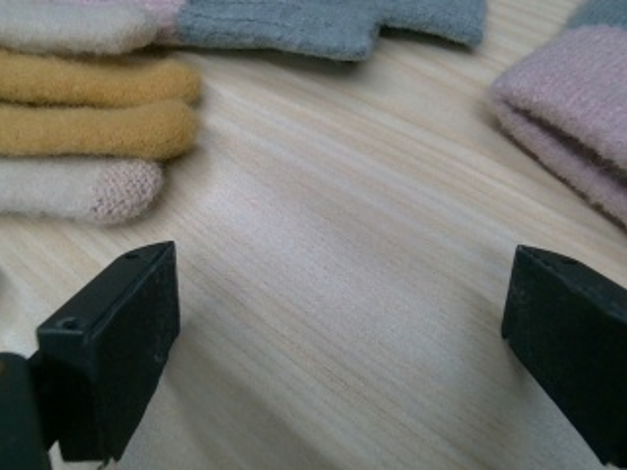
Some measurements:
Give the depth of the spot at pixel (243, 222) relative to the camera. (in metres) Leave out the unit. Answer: 0.118
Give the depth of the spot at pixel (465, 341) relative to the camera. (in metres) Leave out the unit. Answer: 0.104
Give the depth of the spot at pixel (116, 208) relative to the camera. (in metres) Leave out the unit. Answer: 0.113
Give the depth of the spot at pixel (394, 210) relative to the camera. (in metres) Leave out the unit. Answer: 0.122
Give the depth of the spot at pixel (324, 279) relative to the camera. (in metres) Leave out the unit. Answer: 0.111
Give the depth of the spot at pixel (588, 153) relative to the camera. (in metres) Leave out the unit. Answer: 0.118
